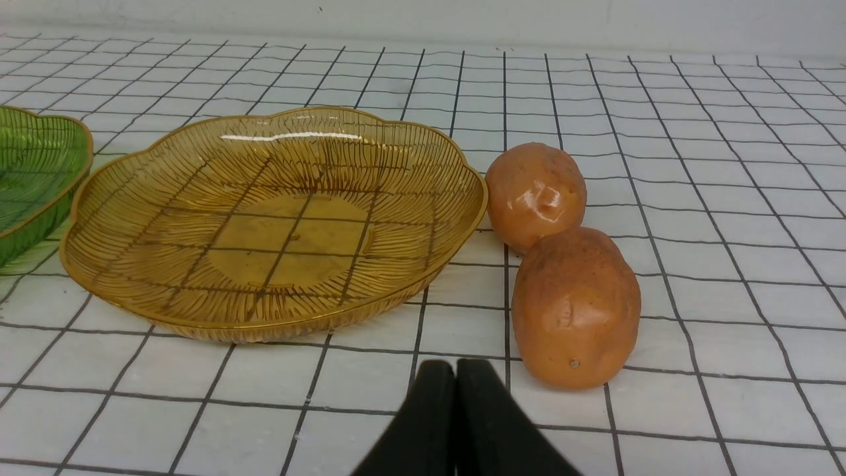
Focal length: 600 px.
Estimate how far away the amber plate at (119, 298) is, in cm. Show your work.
Actual size: about 24.3 cm
Opposite edges: (59, 251), (488, 201)
Apparent size = sqrt((488 - 59)^2 + (251 - 201)^2) = 432 px
Depth = focal length * actual size / apparent size = 600 * 24.3 / 432 = 33.8 cm
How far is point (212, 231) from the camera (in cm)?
41.0
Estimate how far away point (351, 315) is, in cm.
30.0
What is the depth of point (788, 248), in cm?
40.2
